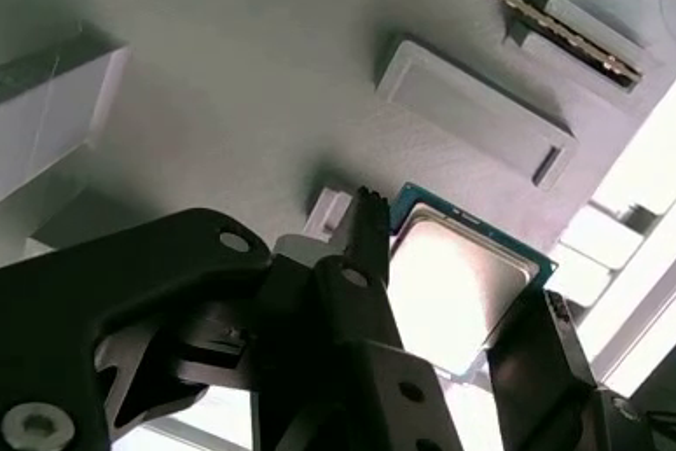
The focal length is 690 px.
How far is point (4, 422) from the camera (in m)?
0.065
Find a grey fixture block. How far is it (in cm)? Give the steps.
Position in the image: (420, 81)
Endpoints: (390, 64), (565, 165)
Span in the image = sqrt((565 - 390)^2 + (165 - 64)^2) = 202 px
Actual span: about 5.8 cm
Distance = focal length * actual span / span in the image = 690 * 5.8 / 202 = 19.8 cm
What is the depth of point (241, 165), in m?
0.213
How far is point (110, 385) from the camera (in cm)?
9.5
